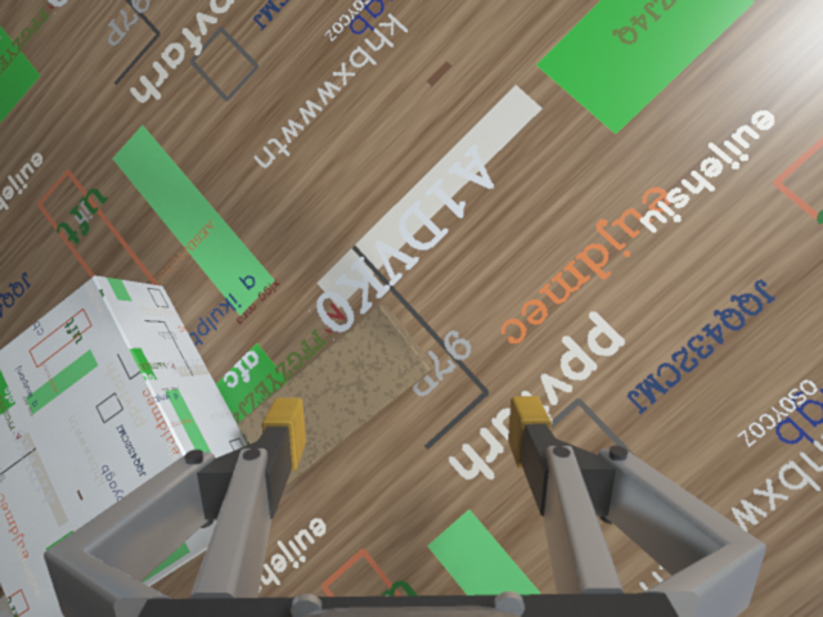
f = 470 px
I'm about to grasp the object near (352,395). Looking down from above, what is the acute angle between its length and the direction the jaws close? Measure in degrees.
38 degrees.
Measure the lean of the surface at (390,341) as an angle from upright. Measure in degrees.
90 degrees.
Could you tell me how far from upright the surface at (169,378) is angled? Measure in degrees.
0 degrees.
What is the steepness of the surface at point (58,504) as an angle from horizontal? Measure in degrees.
0 degrees.
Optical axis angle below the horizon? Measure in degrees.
77 degrees.
